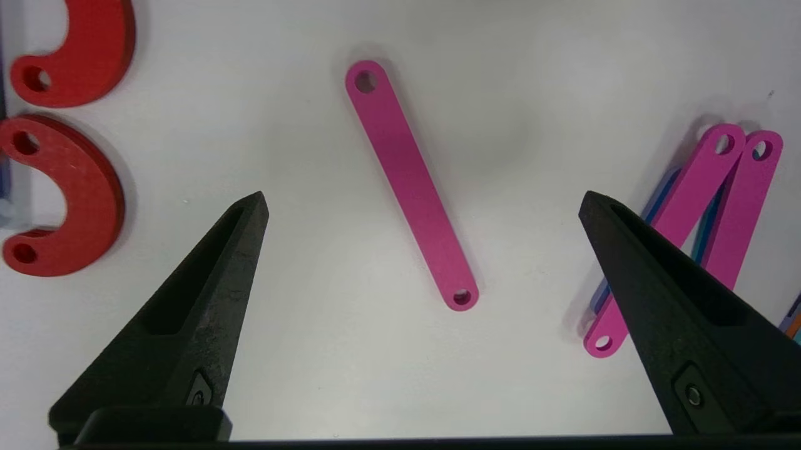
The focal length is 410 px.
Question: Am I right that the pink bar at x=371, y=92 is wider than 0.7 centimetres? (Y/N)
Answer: Y.

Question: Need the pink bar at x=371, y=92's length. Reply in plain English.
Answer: About 13.0 centimetres, I think.

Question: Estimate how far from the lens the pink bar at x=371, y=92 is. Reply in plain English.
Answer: It's about 17.1 centimetres away.

